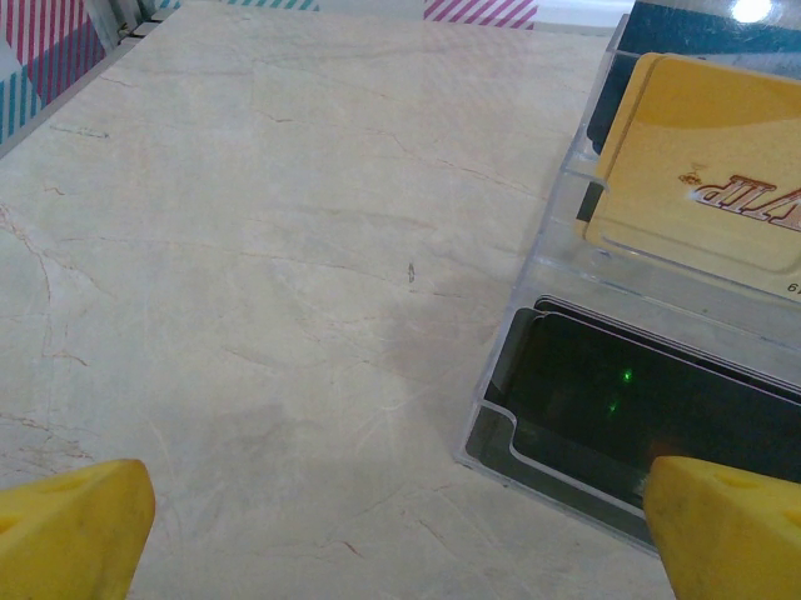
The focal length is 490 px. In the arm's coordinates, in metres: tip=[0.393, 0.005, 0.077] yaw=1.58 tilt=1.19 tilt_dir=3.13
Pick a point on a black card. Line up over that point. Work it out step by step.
Black card: at (651, 400)
Where the gripper would land: (389, 567)
Error right in the picture ≈ 0.064 m
Error up in the picture ≈ 0.026 m
Picture right, in the arm's axes = (cos(yaw), sin(yaw)) = (cos(1.58), sin(1.58)) = (-0.009, 1.000)
Picture up, in the arm's axes = (-sin(yaw), cos(yaw)) = (-1.000, -0.009)
Move = error right × picture right + error up × picture up = 0.064 × (-0.009, 1.000) + 0.026 × (-1.000, -0.009) = (-0.027, 0.064) m
Goal = tip + move = (0.393, 0.005) + (-0.027, 0.064) = (0.366, 0.069) m
Length of the move = √((-0.027)² + 0.064²) = 0.069 m
Already lined up (within 0.02 m)? 0.069 ≥ 0.02, so no
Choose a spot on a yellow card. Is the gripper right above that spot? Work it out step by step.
Yellow card: at (701, 175)
Where the gripper would land: (389, 567)
Error right in the picture ≈ 0.078 m
Error up in the picture ≈ 0.071 m
Picture right, in the arm's axes = (cos(yaw), sin(yaw)) = (cos(1.58), sin(1.58)) = (-0.009, 1.000)
Picture up, in the arm's axes = (-sin(yaw), cos(yaw)) = (-1.000, -0.009)
Move = error right × picture right + error up × picture up = 0.078 × (-0.009, 1.000) + 0.071 × (-1.000, -0.009) = (-0.072, 0.077) m
Goal = tip + move = (0.393, 0.005) + (-0.072, 0.077) = (0.321, 0.082) m
Length of the move = √((-0.072)² + 0.077²) = 0.105 m
Lined up (within 0.02 m)? 0.105 ≥ 0.02, so no
